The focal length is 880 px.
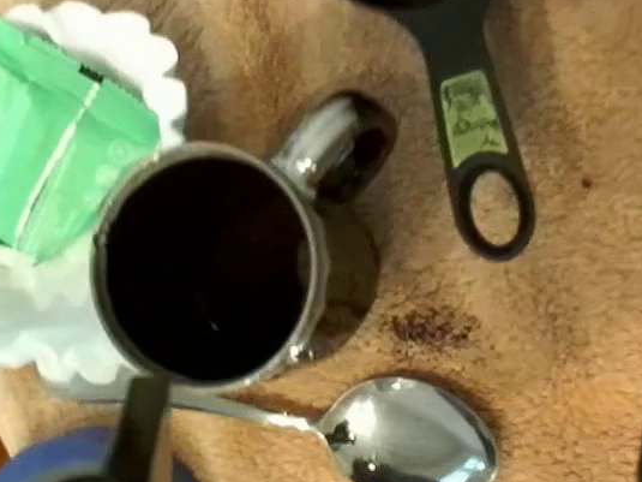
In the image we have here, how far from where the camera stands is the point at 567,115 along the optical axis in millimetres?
305

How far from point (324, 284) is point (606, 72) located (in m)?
0.12

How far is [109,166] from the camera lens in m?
0.34

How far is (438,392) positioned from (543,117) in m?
0.10

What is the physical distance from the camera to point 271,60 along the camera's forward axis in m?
0.34

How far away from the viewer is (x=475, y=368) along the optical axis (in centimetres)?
30.9

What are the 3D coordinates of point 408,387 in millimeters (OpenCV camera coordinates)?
(30, 51, 304)

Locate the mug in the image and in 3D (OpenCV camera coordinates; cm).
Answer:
(209, 269), at (-3.9, 1.0, 30.0)

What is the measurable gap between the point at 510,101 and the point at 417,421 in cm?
11.3

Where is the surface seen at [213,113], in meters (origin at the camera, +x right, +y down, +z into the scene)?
(-0.044, -0.050, 0.353)

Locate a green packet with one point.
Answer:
[39,136]

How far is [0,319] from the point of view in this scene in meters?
0.33

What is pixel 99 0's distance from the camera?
0.38 m

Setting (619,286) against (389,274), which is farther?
(389,274)

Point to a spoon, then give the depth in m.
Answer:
(414,444), 0.299 m

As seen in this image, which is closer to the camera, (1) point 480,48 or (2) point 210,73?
(1) point 480,48

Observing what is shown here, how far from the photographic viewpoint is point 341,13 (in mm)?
336

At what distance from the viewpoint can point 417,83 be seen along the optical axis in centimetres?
32.3

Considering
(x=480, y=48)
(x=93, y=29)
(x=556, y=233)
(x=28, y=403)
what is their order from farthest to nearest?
(x=28, y=403) → (x=93, y=29) → (x=556, y=233) → (x=480, y=48)

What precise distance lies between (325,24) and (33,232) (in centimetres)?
13.9
